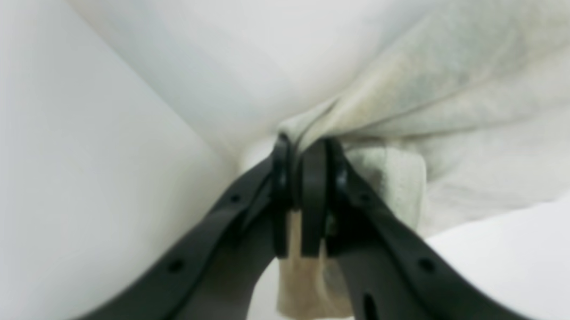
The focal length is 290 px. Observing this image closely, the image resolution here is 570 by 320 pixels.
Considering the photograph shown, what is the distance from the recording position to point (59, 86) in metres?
0.473

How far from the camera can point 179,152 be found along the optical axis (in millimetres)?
611

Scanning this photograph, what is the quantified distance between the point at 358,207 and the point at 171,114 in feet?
1.970

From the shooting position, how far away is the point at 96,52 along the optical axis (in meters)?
0.527

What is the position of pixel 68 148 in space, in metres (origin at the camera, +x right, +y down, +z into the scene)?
(-0.329, -0.018, 0.462)

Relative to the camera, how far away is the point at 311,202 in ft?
0.304

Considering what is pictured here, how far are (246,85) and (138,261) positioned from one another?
348mm

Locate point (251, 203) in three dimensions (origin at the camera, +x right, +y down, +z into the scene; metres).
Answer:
(-0.010, 0.013, 0.085)

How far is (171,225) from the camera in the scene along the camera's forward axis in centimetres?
56.1

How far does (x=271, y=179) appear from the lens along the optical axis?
0.313ft

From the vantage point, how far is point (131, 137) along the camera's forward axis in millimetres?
541

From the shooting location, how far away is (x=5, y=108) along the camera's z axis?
41.5 cm

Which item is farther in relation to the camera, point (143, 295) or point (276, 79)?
point (276, 79)

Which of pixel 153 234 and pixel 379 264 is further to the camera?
pixel 153 234

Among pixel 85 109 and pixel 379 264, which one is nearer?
pixel 379 264

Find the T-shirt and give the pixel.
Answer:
(470,93)

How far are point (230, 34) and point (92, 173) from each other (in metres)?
0.308

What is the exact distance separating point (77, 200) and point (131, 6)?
1.008 ft
